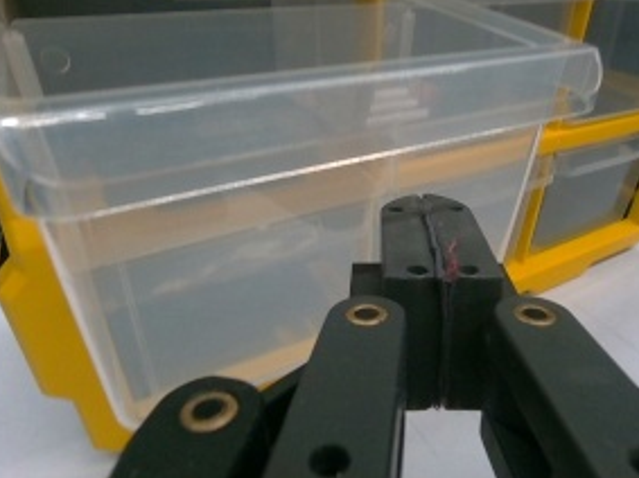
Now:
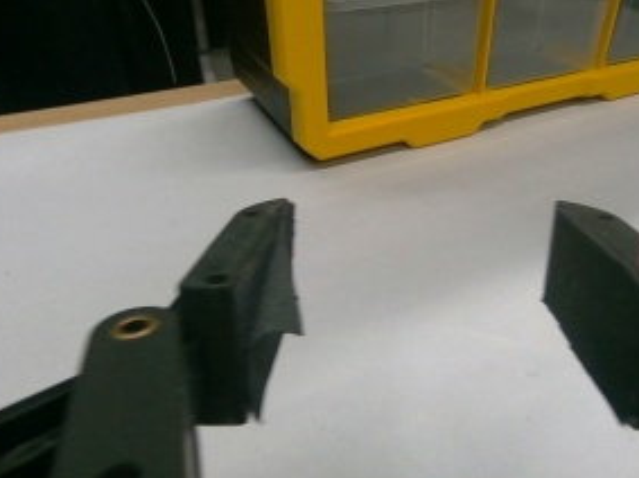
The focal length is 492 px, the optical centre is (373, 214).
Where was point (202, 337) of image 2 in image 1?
on the gripper
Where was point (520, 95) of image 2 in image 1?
hidden
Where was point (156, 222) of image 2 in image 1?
out of view
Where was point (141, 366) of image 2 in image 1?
on the gripper
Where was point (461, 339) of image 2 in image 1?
out of view
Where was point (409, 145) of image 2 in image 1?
hidden
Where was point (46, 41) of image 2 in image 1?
out of view
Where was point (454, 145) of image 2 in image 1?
hidden
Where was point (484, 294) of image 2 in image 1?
out of view
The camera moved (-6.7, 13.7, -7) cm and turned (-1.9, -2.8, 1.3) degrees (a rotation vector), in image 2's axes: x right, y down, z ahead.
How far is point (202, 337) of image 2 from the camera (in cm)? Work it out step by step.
In image 1: it moves with the camera, so can't triangulate
Depth by eye ≈ 7.2 cm
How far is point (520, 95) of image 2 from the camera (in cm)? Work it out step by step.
In image 1: hidden, so can't triangulate
Depth by eye ≈ 35.6 cm
